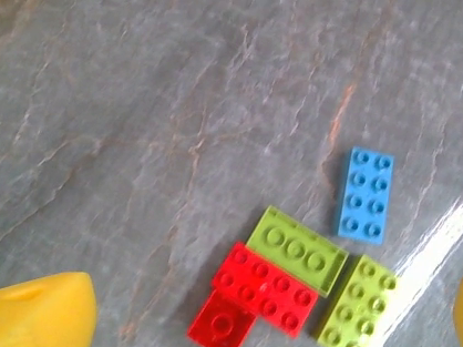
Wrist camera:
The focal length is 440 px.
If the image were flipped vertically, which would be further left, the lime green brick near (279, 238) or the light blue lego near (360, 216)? The lime green brick
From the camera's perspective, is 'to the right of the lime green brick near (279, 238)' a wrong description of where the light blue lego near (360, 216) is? No
